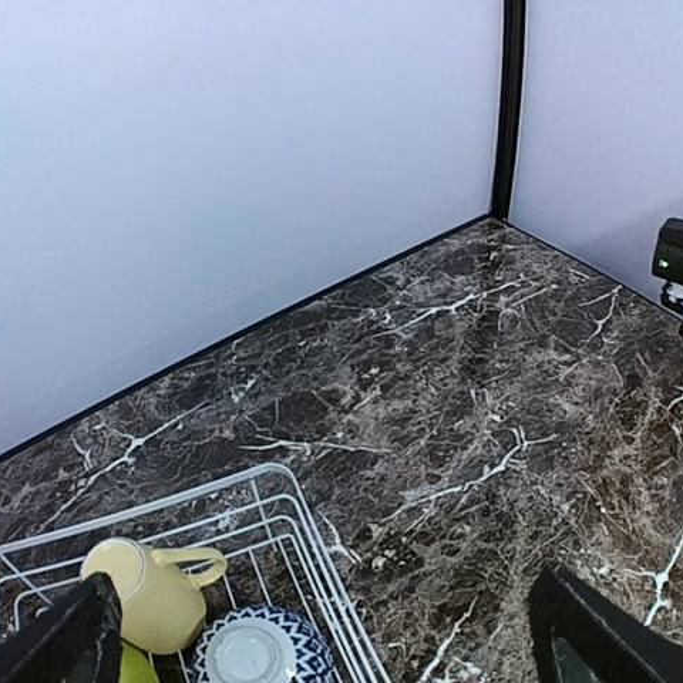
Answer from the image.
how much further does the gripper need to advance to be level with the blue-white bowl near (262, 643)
roughly 13.0cm
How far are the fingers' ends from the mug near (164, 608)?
roughly 29.5cm
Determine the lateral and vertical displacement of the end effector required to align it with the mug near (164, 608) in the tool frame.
left by 11.8cm, down by 22.6cm
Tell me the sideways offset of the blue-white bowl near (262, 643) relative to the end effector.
left by 4.2cm
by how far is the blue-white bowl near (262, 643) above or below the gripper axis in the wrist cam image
down by 23.7cm
